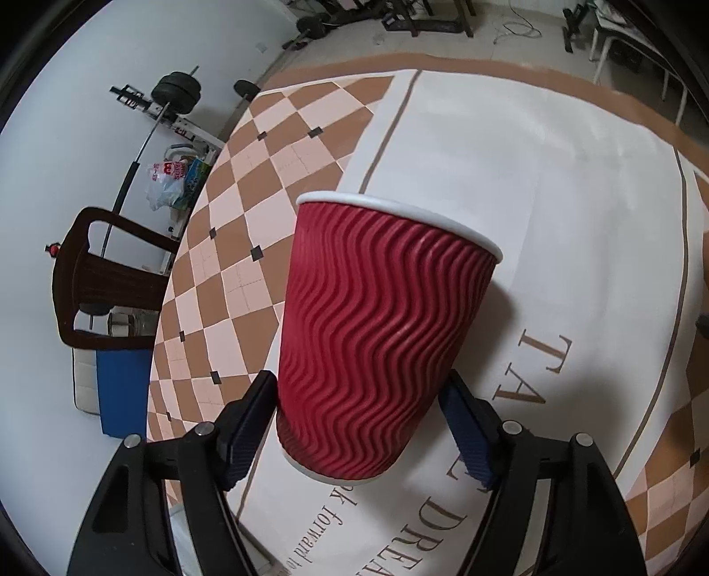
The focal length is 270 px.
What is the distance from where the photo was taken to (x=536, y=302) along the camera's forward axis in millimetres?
119

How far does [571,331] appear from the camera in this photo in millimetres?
108

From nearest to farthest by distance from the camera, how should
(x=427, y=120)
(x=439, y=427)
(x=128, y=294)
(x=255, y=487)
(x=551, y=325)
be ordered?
(x=551, y=325)
(x=439, y=427)
(x=427, y=120)
(x=255, y=487)
(x=128, y=294)

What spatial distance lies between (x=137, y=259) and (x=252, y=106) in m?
1.80

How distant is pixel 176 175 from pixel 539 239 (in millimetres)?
1695

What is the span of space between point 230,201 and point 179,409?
249 mm

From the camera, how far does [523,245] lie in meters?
0.13

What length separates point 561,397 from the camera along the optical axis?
0.10 metres

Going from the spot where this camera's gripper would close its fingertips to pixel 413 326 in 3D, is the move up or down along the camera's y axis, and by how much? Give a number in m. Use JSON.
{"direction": "up", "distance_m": 0.027}

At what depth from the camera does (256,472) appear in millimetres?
191

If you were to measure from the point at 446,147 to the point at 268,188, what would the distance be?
0.516 feet

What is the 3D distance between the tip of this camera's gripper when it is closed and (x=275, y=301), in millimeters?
98

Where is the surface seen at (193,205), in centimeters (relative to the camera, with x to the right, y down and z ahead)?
(-97.8, -56.7, 135.7)

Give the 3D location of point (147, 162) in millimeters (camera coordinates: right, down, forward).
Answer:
(-1394, -918, 1235)

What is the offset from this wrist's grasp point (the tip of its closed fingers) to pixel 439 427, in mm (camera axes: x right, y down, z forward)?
(47, 36, 4)

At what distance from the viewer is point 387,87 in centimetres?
18.2

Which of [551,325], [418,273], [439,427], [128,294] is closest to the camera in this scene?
[418,273]

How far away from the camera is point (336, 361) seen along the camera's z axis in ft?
0.26

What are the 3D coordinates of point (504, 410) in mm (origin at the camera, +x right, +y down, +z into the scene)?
(78, 58, 119)

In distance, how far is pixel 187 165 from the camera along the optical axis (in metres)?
1.23

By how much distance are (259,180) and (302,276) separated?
0.20 metres

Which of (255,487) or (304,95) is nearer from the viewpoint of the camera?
(255,487)

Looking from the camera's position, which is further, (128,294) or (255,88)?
(255,88)

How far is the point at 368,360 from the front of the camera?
0.249 ft

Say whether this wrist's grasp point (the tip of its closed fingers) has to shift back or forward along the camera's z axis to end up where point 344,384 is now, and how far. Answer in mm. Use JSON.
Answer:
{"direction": "back", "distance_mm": 51}

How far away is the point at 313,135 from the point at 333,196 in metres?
0.19

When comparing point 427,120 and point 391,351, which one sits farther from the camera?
point 427,120
